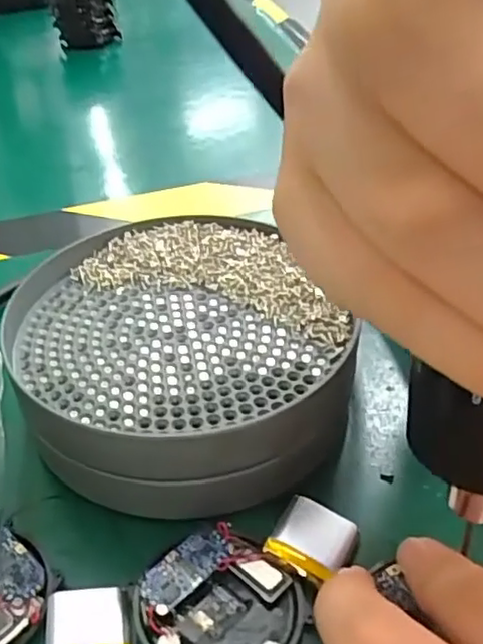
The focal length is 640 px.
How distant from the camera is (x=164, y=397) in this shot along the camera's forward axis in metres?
0.19

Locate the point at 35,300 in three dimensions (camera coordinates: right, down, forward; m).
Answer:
(-0.076, -0.008, 0.230)

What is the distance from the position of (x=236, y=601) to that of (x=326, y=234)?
0.11 metres

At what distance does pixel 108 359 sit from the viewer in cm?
20.6

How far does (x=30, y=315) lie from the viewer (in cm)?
22.3

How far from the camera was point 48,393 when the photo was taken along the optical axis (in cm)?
19.4

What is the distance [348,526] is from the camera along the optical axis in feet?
0.59

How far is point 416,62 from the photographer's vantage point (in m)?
0.09

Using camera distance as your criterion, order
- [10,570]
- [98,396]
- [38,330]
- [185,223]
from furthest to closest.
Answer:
[185,223] > [38,330] > [98,396] > [10,570]

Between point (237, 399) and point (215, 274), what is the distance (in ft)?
0.20

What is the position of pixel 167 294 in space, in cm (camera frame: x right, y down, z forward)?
(-2.7, -1.0, 23.2)

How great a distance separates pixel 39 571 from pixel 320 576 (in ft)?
0.25

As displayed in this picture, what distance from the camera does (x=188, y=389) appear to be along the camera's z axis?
0.19 metres

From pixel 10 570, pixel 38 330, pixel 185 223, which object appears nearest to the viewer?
pixel 10 570

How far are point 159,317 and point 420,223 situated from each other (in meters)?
0.14

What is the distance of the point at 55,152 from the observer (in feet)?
2.64

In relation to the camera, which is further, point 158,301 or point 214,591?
point 158,301

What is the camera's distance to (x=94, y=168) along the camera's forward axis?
33.51 inches

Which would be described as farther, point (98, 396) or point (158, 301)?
point (158, 301)

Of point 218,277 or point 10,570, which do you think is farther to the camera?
point 218,277

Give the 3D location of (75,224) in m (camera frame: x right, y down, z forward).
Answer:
(-0.088, -0.052, 0.338)

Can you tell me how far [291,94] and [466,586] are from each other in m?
0.10

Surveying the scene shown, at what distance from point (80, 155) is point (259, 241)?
654 millimetres
